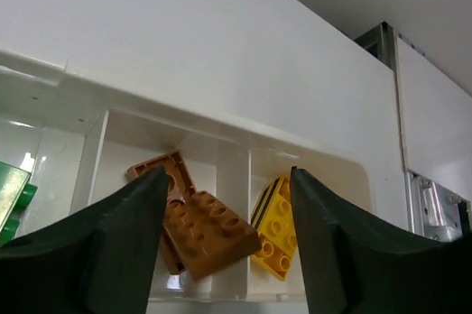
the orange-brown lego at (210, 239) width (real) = 0.034 metres
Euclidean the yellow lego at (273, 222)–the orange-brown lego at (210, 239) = 0.069 metres
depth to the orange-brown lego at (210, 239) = 0.165 metres
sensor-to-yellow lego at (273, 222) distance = 0.225 metres
